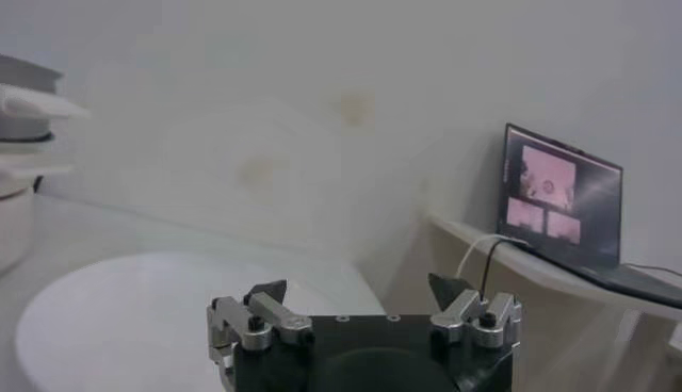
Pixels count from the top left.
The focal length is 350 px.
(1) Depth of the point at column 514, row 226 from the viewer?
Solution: 732mm
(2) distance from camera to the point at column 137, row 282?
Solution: 410mm
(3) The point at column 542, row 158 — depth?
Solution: 787mm
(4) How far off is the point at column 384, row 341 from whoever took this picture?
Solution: 147mm
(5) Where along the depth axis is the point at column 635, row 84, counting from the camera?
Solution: 856mm
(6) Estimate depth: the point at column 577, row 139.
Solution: 847mm
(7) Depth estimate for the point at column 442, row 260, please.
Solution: 818mm
